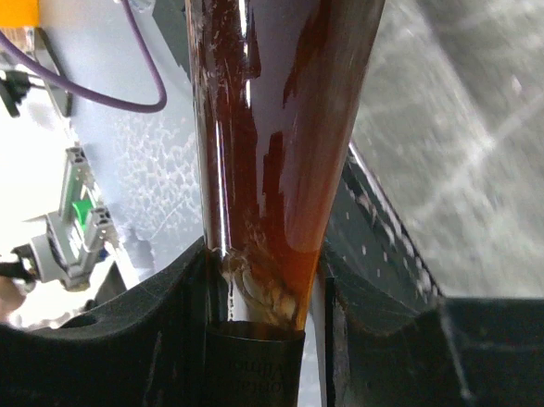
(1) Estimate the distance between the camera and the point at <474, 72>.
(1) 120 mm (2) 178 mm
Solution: (2) 178 mm
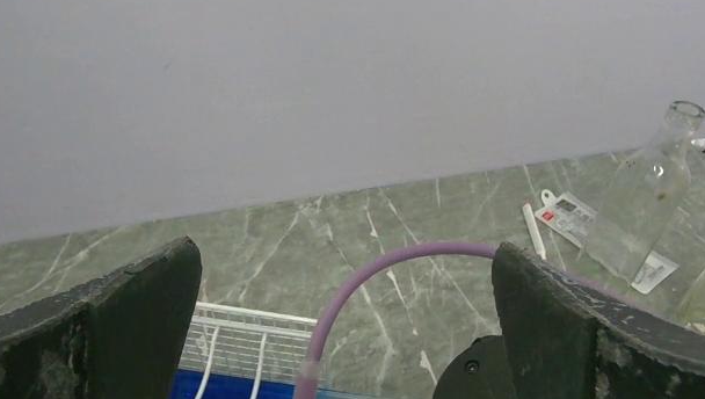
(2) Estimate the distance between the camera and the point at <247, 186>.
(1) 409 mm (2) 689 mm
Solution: (2) 689 mm
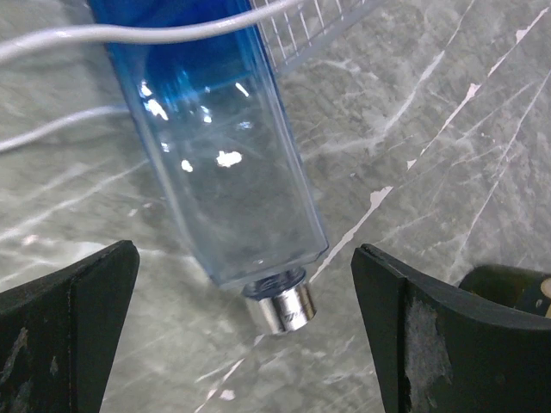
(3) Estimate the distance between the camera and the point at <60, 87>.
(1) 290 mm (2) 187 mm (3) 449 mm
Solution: (2) 187 mm
